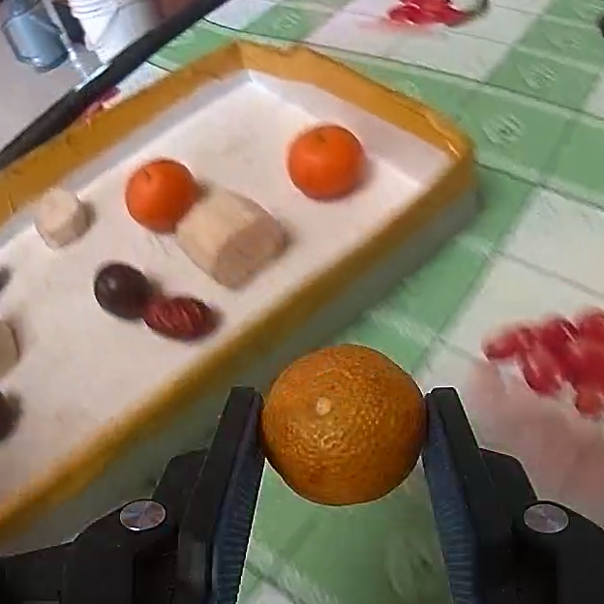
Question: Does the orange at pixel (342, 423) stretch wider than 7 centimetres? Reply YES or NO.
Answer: NO

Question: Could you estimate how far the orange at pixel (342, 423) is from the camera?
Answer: 104 millimetres

